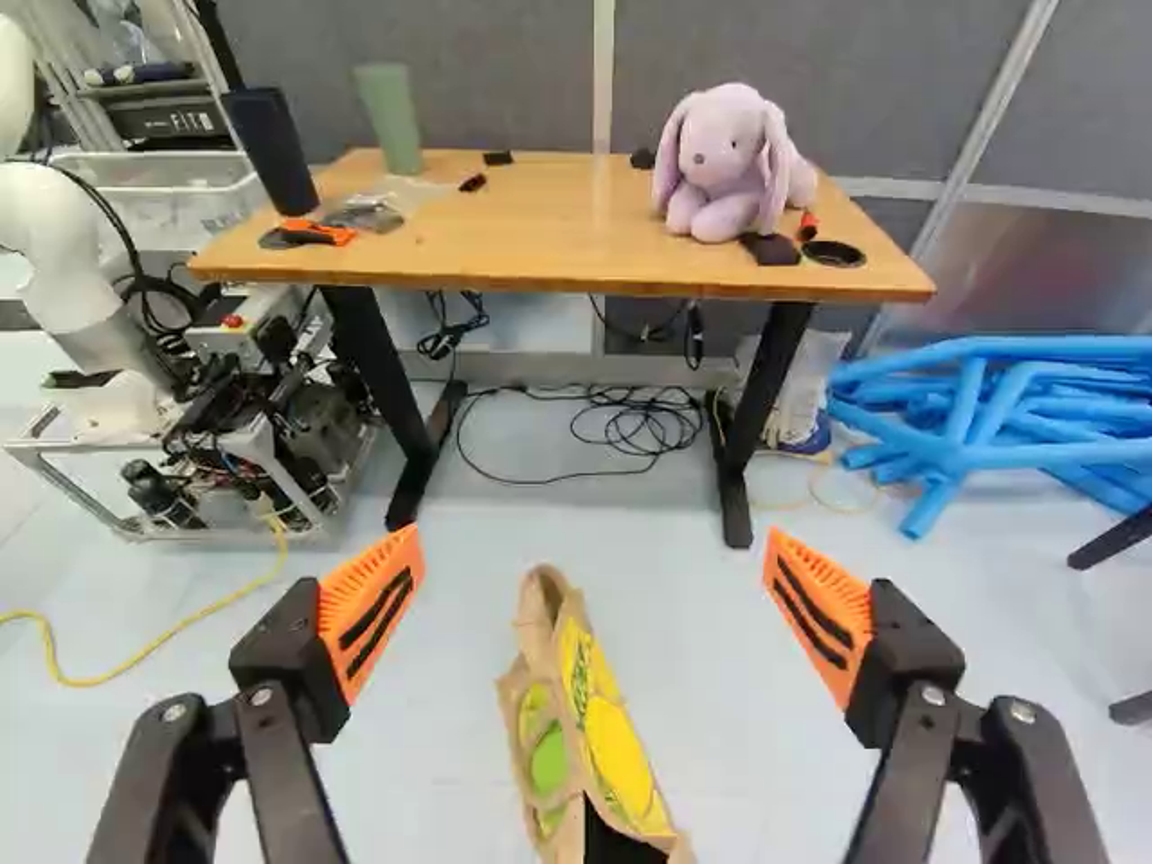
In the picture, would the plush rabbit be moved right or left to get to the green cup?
left

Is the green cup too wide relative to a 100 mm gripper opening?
no

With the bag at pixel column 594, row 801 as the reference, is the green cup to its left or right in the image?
left

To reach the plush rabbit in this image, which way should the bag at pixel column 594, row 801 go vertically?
up

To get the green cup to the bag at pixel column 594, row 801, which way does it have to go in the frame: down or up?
down

